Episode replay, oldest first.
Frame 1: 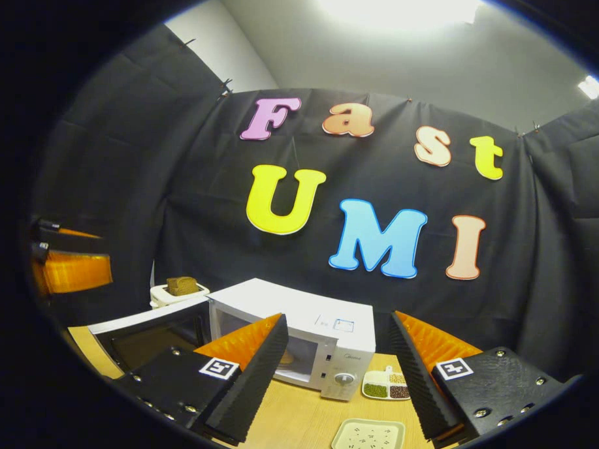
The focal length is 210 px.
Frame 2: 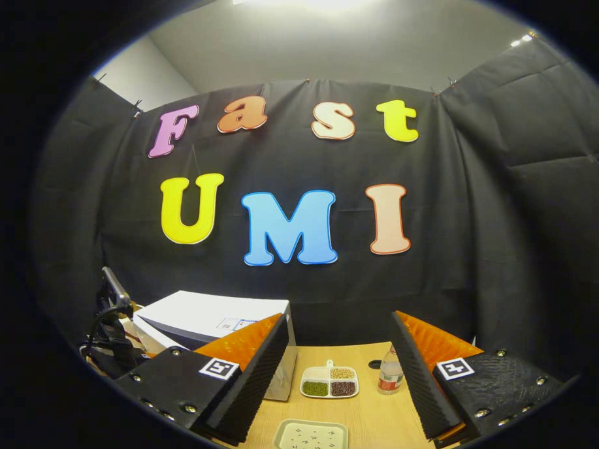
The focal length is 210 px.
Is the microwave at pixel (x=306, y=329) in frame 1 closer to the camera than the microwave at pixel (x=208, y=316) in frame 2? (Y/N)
Y

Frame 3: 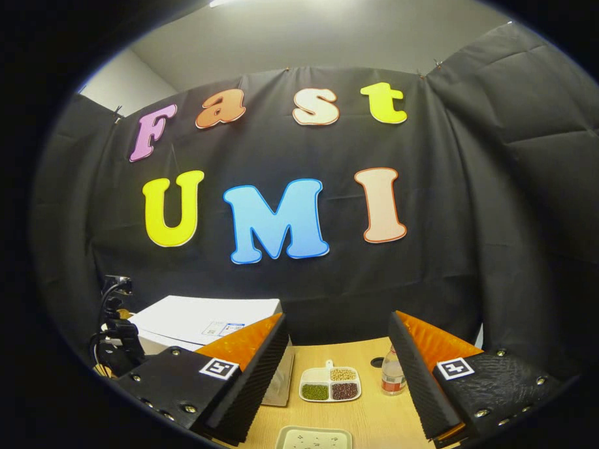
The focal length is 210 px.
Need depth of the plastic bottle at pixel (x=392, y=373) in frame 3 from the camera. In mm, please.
281 millimeters

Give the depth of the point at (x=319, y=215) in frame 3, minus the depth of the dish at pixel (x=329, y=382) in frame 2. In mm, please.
296 millimeters

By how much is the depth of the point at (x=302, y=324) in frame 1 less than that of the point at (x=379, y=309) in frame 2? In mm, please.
305 millimeters

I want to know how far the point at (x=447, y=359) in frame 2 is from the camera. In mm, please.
63 millimeters

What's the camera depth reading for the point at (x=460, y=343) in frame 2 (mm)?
71 millimeters

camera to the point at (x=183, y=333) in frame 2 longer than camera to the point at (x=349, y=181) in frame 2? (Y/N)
N

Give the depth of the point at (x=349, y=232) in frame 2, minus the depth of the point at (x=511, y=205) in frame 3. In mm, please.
375 millimeters

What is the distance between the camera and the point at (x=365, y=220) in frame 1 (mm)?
754 millimeters

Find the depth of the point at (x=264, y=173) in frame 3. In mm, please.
718 millimeters

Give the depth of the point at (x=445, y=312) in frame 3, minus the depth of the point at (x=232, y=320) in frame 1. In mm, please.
153 millimeters

